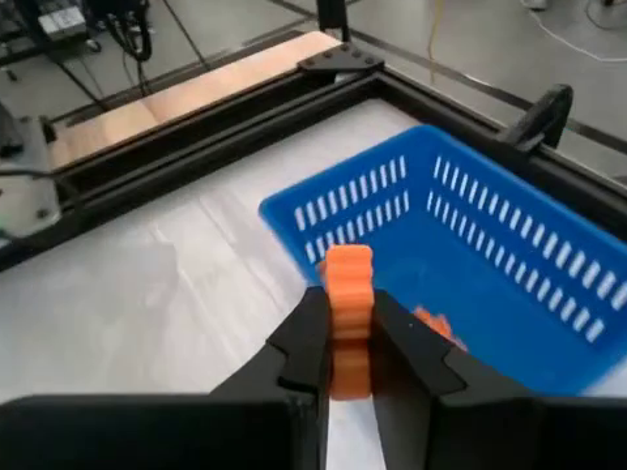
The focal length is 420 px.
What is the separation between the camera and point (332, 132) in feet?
1.168

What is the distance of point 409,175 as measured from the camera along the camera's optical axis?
26.0 centimetres

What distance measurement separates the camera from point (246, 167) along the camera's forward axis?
341 millimetres

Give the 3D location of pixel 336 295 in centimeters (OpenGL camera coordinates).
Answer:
(0.5, -1.4, -10.1)

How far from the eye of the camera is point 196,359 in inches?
9.21

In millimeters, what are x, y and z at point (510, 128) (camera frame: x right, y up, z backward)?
(133, 72, -291)

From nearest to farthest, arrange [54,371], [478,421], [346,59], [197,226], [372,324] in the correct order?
[478,421] → [372,324] → [54,371] → [197,226] → [346,59]

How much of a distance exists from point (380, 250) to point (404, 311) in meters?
0.171

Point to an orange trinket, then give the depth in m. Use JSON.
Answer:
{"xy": [346, 311], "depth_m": 0.098}

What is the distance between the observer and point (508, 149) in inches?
11.14

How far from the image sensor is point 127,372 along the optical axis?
233 mm

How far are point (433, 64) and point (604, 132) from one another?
0.877 meters

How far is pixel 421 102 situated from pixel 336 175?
0.504 feet

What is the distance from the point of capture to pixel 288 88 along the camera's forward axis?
390 millimetres

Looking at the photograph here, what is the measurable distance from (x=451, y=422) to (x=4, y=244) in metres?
0.317

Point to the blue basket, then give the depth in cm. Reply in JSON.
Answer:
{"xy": [514, 282], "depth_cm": 23.3}

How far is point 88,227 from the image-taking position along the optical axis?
309 mm

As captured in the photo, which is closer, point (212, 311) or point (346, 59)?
point (212, 311)
